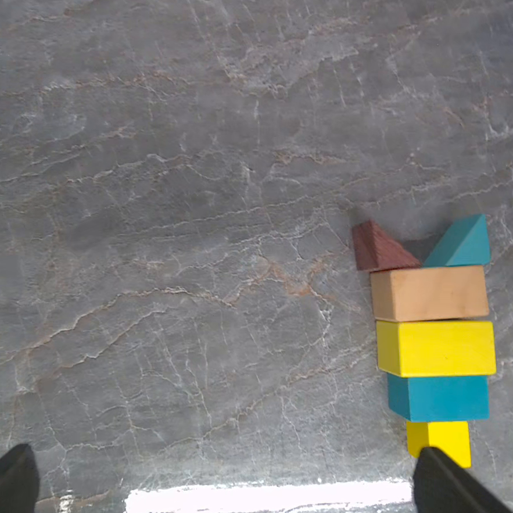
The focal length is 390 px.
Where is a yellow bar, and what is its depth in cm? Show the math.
Pixel: (436, 348)
Edges: (435, 321), (436, 376)
Size in the image = √((436 − 435)² + (376 − 321)²) = 55 px
Physical size ≈ 3.0 cm
Depth = focal length × physical size / size in the image = 390 × 3.0 / 55 = 21.3 cm
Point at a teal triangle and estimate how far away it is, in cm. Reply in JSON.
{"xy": [462, 246], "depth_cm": 23.5}
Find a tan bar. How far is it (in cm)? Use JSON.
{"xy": [430, 293], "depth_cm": 23.0}
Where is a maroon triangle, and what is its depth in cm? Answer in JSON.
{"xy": [375, 252], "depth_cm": 23.4}
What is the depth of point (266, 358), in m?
0.25
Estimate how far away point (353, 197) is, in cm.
26.4
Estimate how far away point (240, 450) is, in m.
0.24
